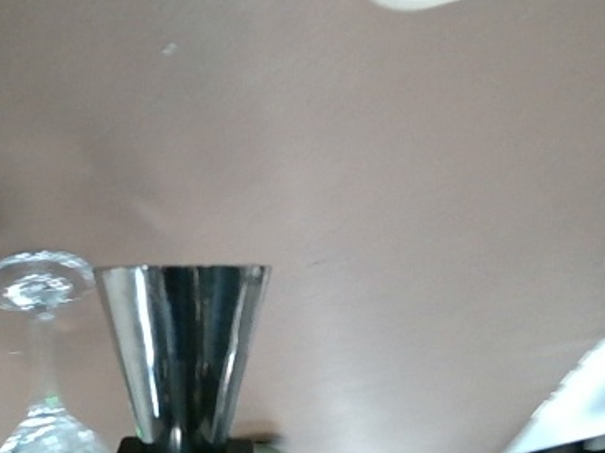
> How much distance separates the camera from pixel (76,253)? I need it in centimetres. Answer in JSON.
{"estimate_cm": 37.1}
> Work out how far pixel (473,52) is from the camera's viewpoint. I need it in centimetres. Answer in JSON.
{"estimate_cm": 32.0}
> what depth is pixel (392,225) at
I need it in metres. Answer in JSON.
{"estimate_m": 0.439}
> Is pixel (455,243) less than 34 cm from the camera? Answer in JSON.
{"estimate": false}
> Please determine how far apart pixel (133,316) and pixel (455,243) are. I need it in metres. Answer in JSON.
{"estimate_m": 0.386}
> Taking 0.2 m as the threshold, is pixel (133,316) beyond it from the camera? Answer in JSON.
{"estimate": false}
